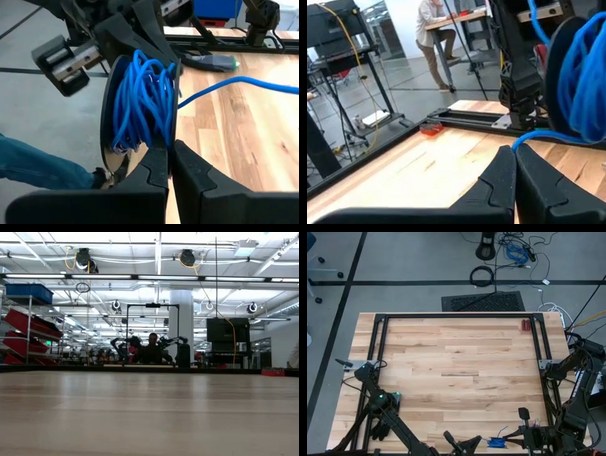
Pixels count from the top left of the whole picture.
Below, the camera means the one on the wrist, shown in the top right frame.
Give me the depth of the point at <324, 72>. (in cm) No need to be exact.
270
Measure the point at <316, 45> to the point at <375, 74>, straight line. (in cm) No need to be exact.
63
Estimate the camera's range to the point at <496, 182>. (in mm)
68
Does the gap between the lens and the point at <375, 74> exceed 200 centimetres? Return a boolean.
true
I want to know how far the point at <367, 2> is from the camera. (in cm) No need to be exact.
518
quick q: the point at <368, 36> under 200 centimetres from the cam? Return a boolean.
false
